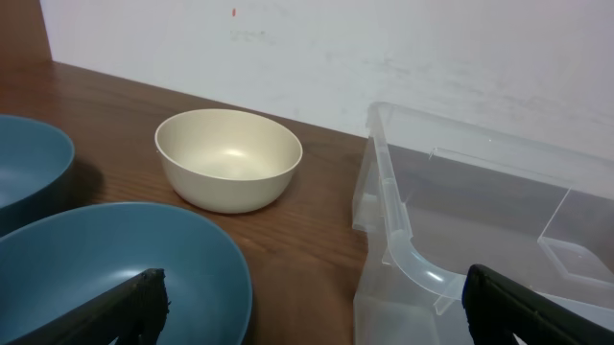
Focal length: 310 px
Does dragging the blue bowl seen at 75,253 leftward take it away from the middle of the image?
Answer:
Yes.
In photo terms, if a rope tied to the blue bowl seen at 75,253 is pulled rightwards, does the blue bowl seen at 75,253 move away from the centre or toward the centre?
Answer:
Toward the centre.
